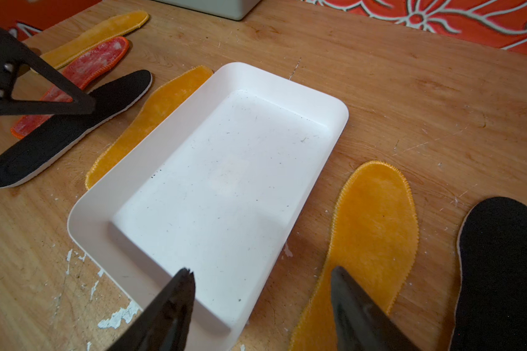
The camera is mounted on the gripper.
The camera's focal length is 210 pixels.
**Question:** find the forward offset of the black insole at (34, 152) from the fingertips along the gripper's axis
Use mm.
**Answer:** ~186mm

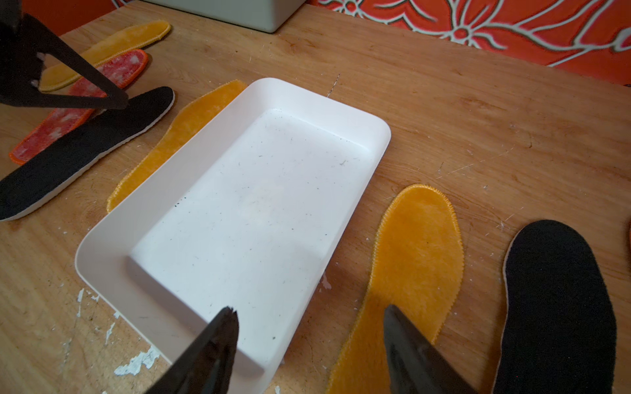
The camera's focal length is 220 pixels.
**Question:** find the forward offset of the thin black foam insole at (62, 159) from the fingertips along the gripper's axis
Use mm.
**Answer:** ~193mm

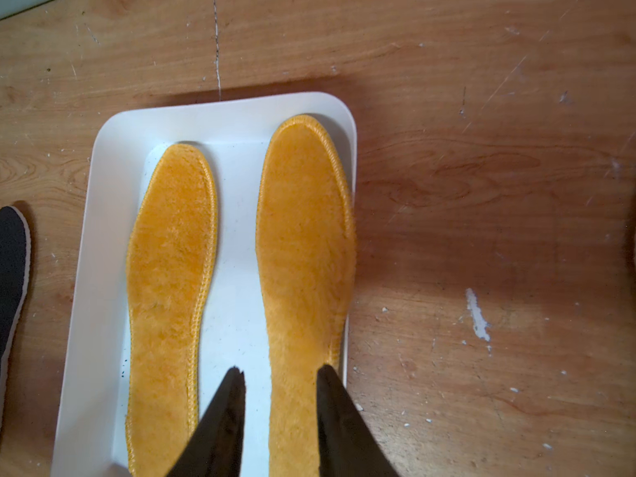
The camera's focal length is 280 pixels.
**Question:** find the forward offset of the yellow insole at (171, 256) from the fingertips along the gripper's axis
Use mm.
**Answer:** ~114mm

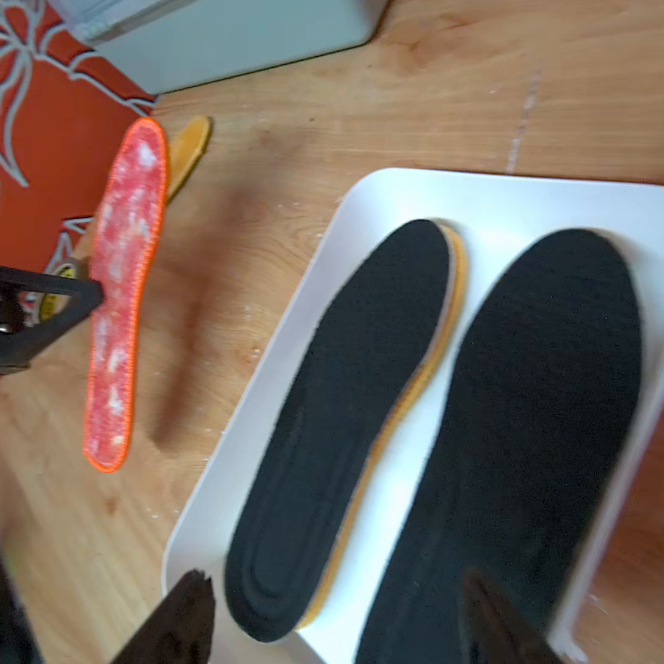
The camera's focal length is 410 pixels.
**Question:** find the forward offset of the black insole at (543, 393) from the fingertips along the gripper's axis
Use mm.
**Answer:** ~94mm

